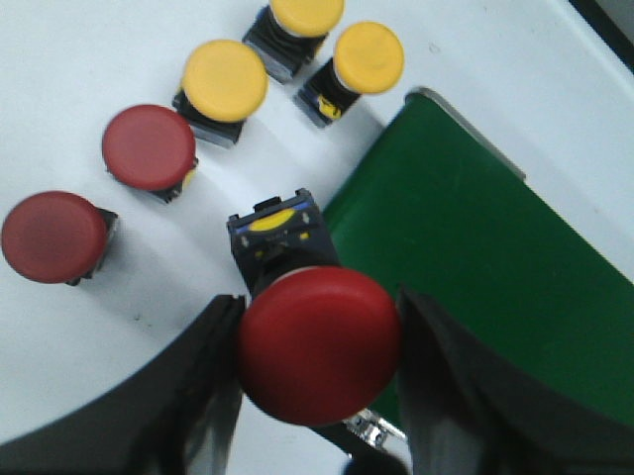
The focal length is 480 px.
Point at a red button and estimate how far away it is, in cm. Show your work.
Location: (53, 233)
Endpoints: (53, 191), (53, 282)
Size in the image = 282 − 191 = 91 px
Real size ≈ 3.7 cm
Depth = focal length × real size ÷ size in the image = 480 × 3.7 ÷ 91 = 19.5 cm
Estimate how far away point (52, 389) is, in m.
0.260
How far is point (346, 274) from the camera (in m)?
0.111
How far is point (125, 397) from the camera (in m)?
0.073
